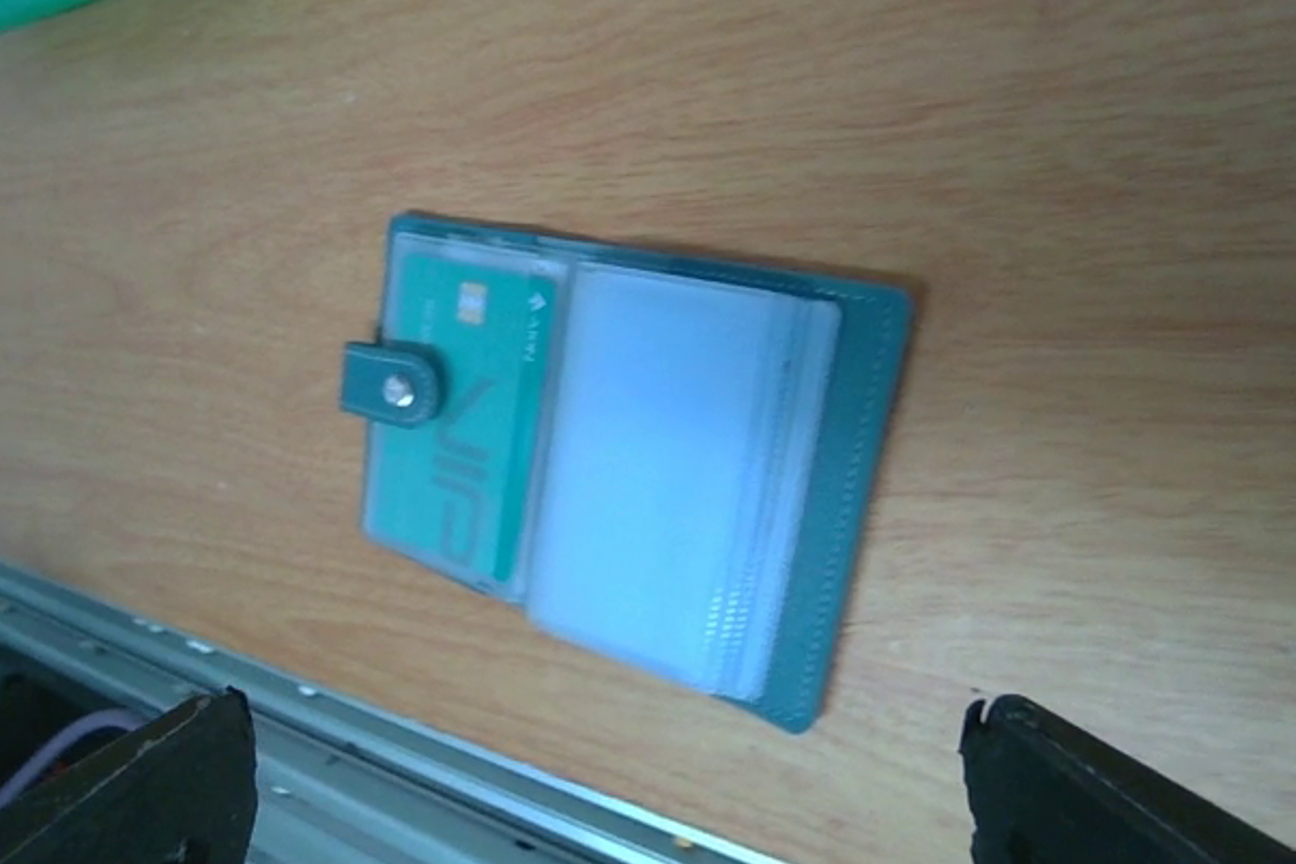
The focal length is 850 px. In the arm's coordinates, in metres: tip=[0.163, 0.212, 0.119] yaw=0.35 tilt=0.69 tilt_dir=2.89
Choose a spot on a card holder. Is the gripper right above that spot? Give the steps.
Card holder: pixel (639, 448)
Spot straight below the gripper: (891, 562)
Offset right in the image ~ -0.058 m
Offset up in the image ~ 0.023 m
Image right, in the arm's axes = (cos(yaw), sin(yaw)) = (cos(0.35), sin(0.35)) = (0.939, 0.343)
Image up, in the arm's axes = (-sin(yaw), cos(yaw)) = (-0.343, 0.939)
Move = offset right * image right + offset up * image up = -0.058 * (0.939, 0.343) + 0.023 * (-0.343, 0.939) = (-0.062, 0.002) m
New position = tip + move = (0.163, 0.212) + (-0.062, 0.002) = (0.101, 0.214) m
Length of the move = sqrt((-0.062)**2 + 0.002**2) = 0.062 m
Lined up (within 0.02 m)? 0.062 >= 0.02, so no
